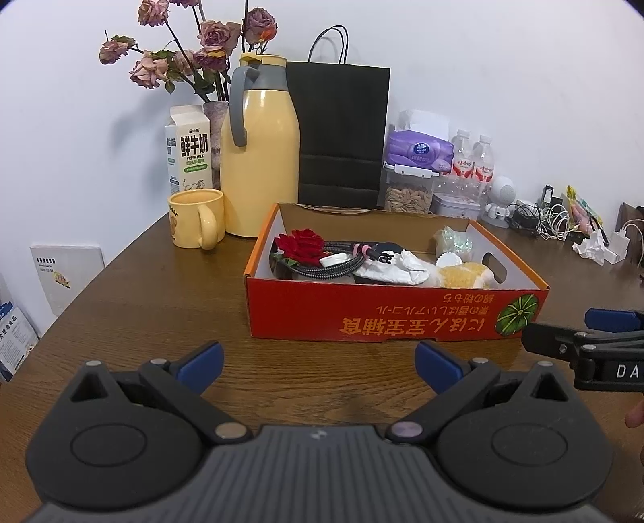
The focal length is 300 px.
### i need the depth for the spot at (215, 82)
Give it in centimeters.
49.2 centimeters

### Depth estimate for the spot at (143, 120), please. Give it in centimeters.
61.6 centimeters

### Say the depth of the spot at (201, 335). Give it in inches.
11.2 inches

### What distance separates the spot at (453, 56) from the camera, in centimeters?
55.0 centimeters

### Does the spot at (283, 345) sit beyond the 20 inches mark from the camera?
no

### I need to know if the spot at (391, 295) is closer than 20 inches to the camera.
yes

